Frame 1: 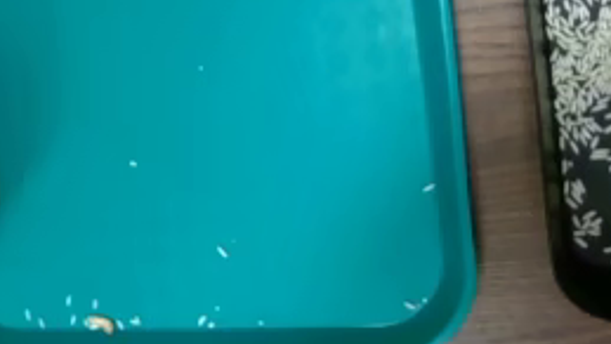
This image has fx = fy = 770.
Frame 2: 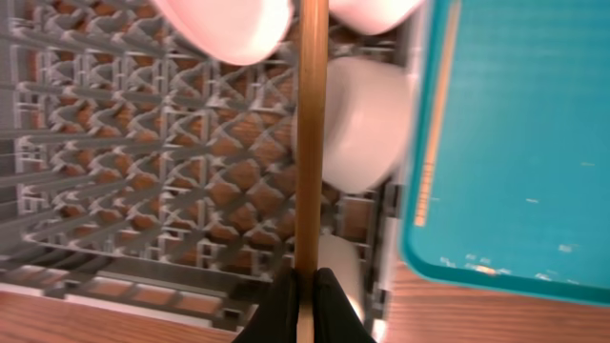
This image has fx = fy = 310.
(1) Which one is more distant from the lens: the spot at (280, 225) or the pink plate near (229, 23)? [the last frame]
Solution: That would be the spot at (280, 225).
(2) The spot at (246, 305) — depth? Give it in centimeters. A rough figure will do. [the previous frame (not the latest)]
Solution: The depth is 39 centimeters.
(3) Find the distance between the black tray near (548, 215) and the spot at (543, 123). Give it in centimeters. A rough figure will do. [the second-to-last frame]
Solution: Best guess: 4 centimeters.
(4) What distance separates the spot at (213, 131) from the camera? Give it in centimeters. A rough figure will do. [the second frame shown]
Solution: About 37 centimeters.
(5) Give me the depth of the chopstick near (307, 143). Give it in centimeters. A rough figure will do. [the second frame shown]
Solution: Estimated at 9 centimeters.
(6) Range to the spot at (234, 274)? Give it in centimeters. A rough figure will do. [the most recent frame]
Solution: Its depth is about 39 centimeters.
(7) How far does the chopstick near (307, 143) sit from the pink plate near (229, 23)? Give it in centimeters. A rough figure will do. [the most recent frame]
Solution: Straight line: 21 centimeters.
